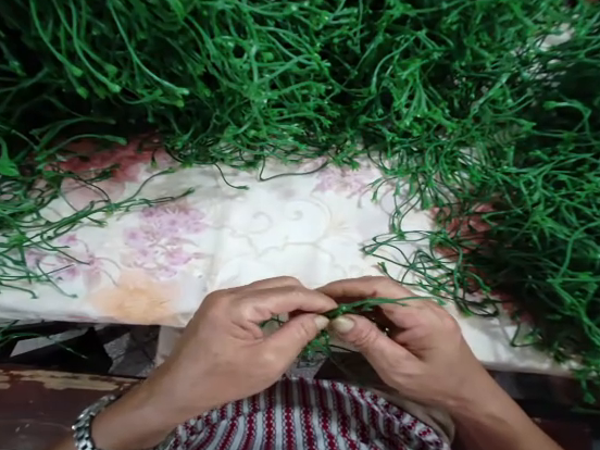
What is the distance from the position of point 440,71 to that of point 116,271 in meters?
0.336

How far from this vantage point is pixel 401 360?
0.589ft

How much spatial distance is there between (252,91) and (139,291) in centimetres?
20.9

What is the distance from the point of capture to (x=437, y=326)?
18.2 cm

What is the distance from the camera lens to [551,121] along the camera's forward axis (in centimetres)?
33.7

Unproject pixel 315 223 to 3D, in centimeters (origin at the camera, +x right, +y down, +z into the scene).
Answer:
(1.3, 0.0, 30.7)

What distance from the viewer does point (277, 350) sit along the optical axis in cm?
16.2

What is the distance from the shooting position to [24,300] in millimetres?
260

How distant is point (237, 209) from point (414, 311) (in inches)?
7.50

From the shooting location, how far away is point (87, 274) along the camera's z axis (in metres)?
0.272

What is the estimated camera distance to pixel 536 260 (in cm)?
25.2

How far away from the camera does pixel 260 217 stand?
0.308m

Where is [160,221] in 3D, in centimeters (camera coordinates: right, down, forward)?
(-12.4, -0.2, 30.0)

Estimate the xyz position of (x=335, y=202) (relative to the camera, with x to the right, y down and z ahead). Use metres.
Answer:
(0.031, -0.025, 0.320)

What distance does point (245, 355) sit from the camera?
6.06 inches

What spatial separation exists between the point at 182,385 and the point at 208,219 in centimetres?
18.7

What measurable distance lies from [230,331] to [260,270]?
124mm

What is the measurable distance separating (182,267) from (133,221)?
73mm
